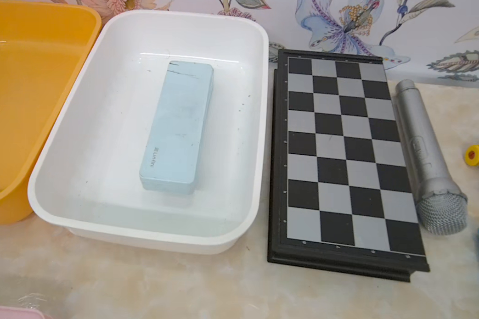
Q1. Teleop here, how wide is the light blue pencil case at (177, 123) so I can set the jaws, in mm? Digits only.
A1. 65

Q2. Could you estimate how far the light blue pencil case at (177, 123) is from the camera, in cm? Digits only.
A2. 39.2

